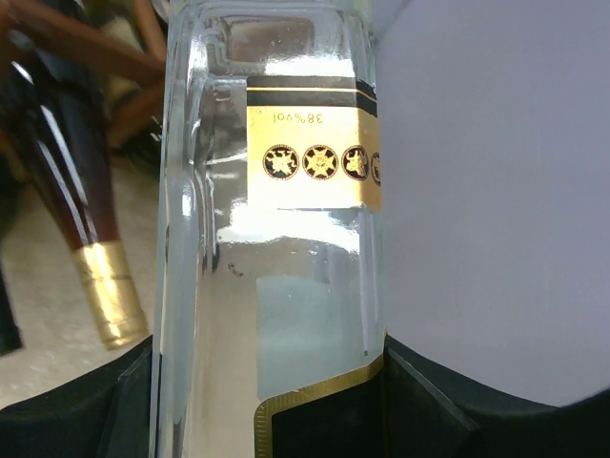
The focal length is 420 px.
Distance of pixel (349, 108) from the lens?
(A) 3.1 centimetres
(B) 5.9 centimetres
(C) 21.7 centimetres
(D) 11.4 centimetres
(D) 11.4 centimetres
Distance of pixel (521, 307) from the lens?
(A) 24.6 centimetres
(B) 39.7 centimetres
(A) 24.6 centimetres
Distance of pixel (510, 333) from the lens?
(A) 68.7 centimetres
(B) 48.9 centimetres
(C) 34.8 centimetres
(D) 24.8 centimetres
(D) 24.8 centimetres
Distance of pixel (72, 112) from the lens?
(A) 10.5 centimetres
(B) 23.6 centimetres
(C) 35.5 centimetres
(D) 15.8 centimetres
(B) 23.6 centimetres
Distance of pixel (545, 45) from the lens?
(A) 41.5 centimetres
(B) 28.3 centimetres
(B) 28.3 centimetres
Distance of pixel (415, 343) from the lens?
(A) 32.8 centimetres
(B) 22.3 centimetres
(A) 32.8 centimetres
